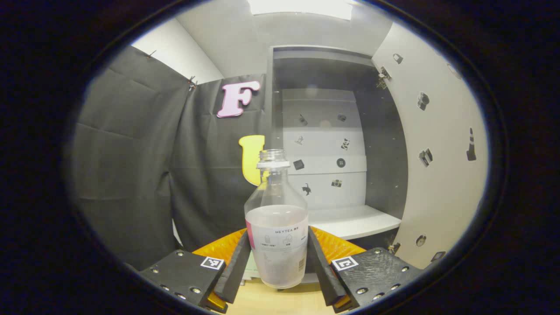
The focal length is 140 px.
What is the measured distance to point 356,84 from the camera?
49.1 cm

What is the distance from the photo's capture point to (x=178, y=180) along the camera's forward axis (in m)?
0.75

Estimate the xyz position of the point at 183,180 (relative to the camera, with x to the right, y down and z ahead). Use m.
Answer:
(-0.628, 0.165, 0.752)

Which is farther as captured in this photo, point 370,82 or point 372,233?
point 370,82

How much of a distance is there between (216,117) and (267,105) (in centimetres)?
70.7

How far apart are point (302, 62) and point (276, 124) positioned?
10.70 inches

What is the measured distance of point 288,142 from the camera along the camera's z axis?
0.60m

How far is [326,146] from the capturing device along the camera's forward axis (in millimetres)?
579

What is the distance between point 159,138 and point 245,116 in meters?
0.62

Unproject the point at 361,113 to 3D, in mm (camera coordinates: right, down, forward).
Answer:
(387, -244, 543)

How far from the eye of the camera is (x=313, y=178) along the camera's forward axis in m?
0.57

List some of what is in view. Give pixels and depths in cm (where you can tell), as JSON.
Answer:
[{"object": "white shelf", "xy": [350, 221], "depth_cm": 36.8}, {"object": "white cabinet door", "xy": [437, 175]}, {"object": "dark grey cabinet", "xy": [380, 144], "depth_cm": 41.8}, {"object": "light wooden tabletop", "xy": [280, 302]}]

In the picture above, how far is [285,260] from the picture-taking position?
0.316ft

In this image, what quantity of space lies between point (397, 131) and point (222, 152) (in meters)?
0.85

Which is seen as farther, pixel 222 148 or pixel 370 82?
pixel 222 148

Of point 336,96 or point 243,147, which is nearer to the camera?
point 336,96

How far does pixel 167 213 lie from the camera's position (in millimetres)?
635

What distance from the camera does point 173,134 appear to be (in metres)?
0.79
